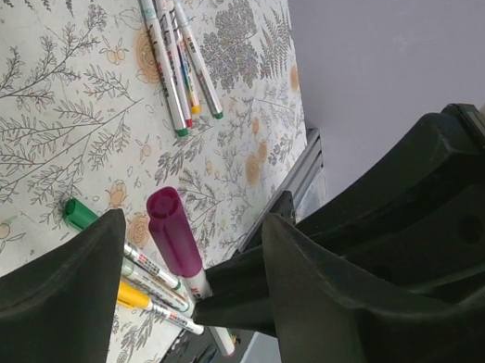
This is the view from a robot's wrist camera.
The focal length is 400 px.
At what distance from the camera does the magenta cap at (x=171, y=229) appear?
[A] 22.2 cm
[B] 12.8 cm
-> [B]
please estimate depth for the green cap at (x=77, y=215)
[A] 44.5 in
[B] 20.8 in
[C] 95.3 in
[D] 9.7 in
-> [D]
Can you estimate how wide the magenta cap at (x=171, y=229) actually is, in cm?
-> 1.3 cm
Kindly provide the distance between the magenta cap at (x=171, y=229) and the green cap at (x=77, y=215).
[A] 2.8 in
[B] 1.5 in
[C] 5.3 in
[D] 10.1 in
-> [C]
